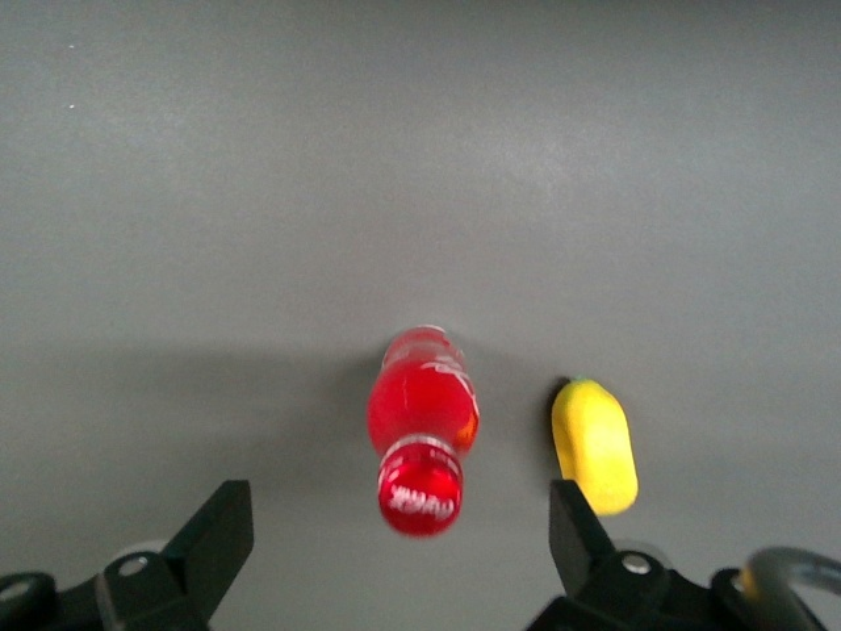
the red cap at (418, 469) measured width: 1.0 inches
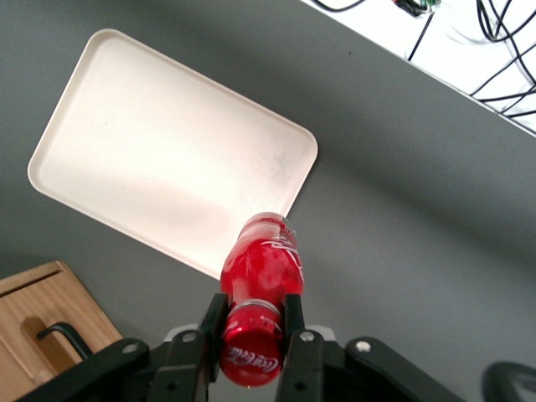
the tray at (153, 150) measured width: 10.7 inches
